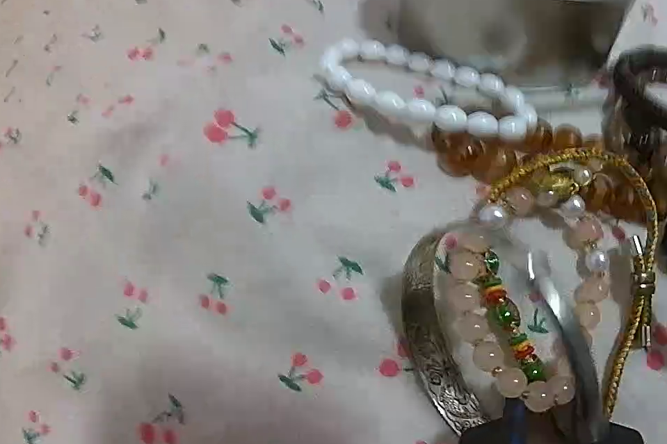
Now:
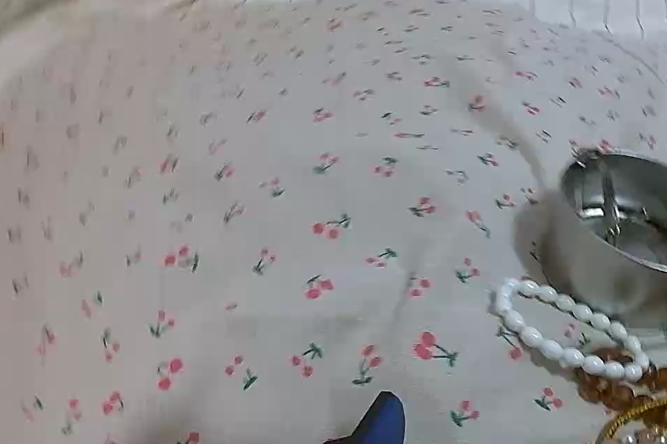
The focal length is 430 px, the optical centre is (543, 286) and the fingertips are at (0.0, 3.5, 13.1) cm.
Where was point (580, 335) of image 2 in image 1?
[437, 93]
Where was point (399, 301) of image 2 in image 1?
[188, 79]
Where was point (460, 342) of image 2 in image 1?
[265, 116]
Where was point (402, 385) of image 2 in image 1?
[191, 183]
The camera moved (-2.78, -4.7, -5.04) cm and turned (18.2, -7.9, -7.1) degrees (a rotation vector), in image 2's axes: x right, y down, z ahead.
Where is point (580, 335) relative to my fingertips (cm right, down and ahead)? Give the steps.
Match in image 1: (437, 93)
Lens distortion: too large to triangulate
Depth ~ 20.1 cm
Right of the camera = (x - centre x) * depth / focal length = (580 - 543) * 20.1 / 430 = 1.7 cm
Down from the camera = (y - centre y) * depth / focal length = (335 - 286) * 20.1 / 430 = 2.3 cm
Offset = (right, down, depth) - fingertips = (1.7, 2.3, 20.1) - (0.0, 3.5, 13.1) = (1.7, -1.2, 7.0) cm
If I closed now, would that point be between the fingertips? no
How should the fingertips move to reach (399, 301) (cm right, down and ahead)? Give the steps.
Match in image 1: (188, 79)
Lens distortion: too large to triangulate
Depth ~ 17.0 cm
Right of the camera ~ -5.9 cm
Down from the camera ~ 0.6 cm
Offset = (right, down, depth) - fingertips = (-5.9, 0.6, 17.0) - (0.0, 3.5, 13.1) = (-5.9, -2.9, 3.9) cm
If I closed now, would that point be between the fingertips? no
